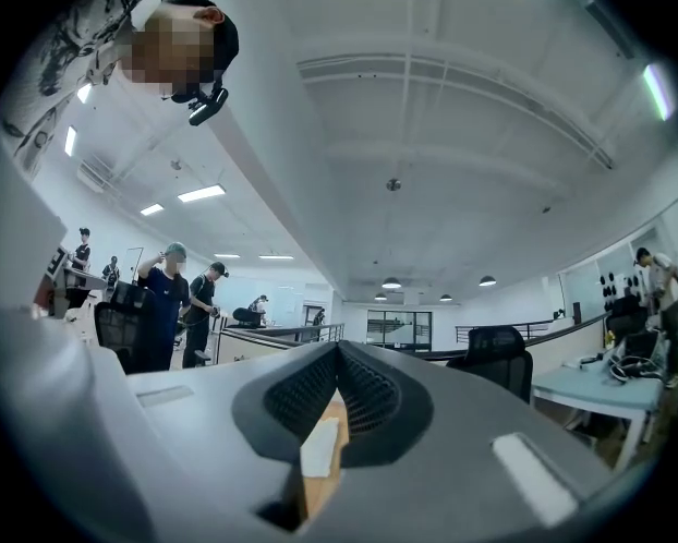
Q1. Please report the distance between the lens and the surface at (289, 192). I need it in metres. Reply in plain English.
A1. 1.5 m or so.

Q2. Tell me the distance from the viewpoint to the surface at (325, 164). I need it in metres. Reply in plain English.
A2. Maybe 2.4 m.

Q3. the camera and the surface at (471, 358) more than 1 m apart?
A3. nope

